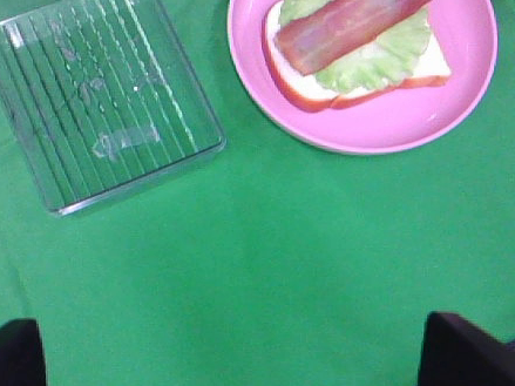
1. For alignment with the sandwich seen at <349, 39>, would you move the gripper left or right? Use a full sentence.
With the gripper as reference, the sandwich seen at <349, 39> sits to the right.
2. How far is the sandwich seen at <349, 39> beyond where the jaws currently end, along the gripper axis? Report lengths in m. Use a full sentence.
Looking down the gripper's axis, the fingertips are behind the sandwich seen at <349, 39> by 0.362 metres.
